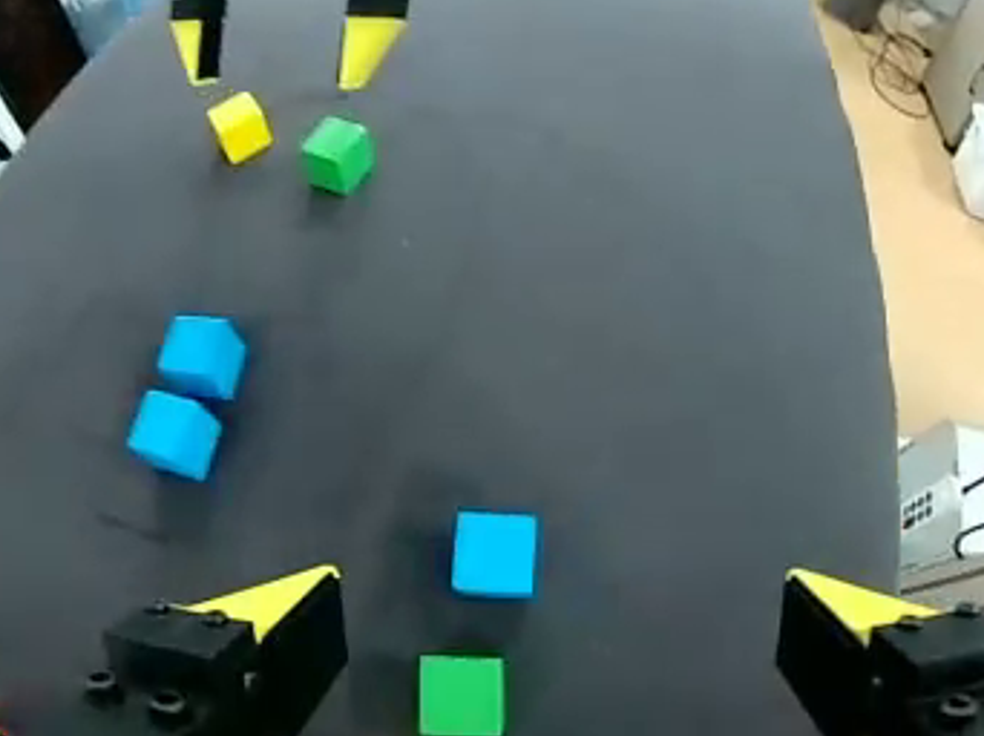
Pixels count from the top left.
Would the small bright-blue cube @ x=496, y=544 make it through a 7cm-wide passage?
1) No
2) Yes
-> 2
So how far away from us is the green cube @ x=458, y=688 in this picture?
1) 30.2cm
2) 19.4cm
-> 2
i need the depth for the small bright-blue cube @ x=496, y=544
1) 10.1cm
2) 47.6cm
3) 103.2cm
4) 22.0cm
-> 4
